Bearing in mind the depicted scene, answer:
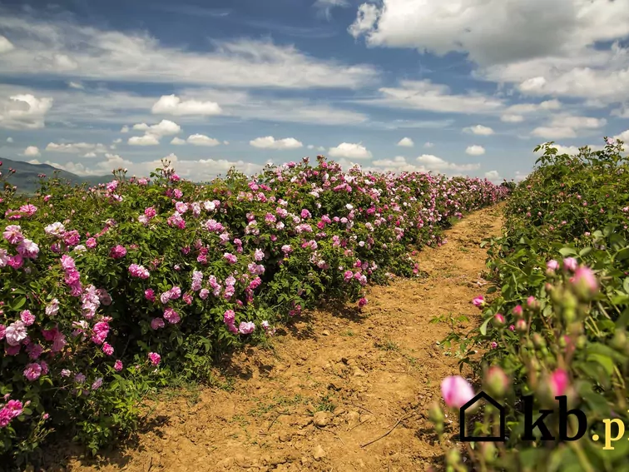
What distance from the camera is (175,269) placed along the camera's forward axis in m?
3.23

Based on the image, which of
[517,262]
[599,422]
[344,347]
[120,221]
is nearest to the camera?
[599,422]

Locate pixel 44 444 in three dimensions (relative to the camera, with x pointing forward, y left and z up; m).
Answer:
(2.37, 1.62, -1.26)

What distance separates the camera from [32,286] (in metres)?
2.17

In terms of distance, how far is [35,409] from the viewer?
7.56 feet

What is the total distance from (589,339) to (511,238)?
13.1 ft

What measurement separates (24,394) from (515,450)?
2379 mm

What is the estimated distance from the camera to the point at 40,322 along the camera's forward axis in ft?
7.08

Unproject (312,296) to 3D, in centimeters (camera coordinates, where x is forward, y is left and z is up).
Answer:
(461, 2, -71)

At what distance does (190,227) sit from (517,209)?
699cm

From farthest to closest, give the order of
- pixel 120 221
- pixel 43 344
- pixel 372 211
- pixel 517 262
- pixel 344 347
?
pixel 372 211
pixel 344 347
pixel 120 221
pixel 517 262
pixel 43 344

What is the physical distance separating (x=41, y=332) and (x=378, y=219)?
17.5 ft

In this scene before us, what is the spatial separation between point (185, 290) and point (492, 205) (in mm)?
16434

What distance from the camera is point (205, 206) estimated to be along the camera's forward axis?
151 inches

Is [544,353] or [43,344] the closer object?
[544,353]

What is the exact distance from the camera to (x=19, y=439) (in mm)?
2196

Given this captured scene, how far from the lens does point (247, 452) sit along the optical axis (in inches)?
105

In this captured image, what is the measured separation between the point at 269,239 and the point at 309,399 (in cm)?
189

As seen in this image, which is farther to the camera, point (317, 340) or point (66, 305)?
point (317, 340)

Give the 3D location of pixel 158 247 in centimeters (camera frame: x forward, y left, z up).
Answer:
(323, 128, -10)

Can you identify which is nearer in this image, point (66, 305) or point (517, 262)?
point (66, 305)

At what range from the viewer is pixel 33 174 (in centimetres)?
542

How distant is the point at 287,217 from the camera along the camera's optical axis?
481cm
